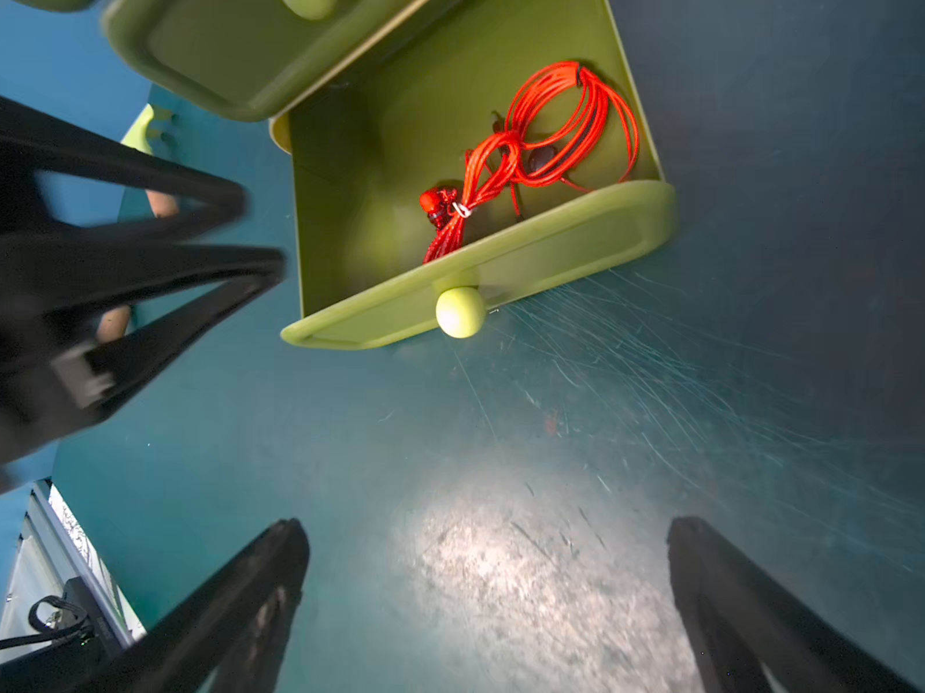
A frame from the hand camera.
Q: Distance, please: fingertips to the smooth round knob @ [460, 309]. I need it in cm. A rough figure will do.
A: ~10 cm
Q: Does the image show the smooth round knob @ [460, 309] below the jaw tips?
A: no
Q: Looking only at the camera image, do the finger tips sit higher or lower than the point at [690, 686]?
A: higher
